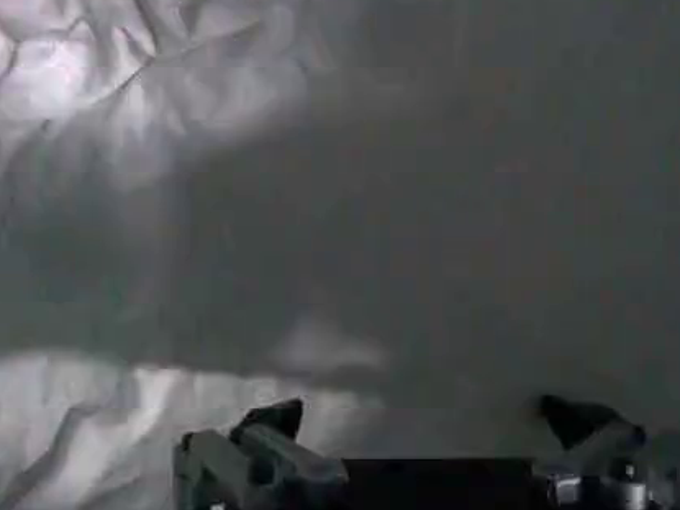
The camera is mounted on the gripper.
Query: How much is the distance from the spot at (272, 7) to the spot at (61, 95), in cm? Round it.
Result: Around 10 cm, point to point.
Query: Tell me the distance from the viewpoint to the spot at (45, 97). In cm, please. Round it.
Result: 24 cm.
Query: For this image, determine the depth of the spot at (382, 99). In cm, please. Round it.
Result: Close to 21 cm.
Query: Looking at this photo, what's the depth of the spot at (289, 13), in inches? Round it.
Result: Somewhere near 9 in.
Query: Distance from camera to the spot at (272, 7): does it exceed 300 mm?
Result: no
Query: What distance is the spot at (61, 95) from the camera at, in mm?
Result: Close to 243 mm.
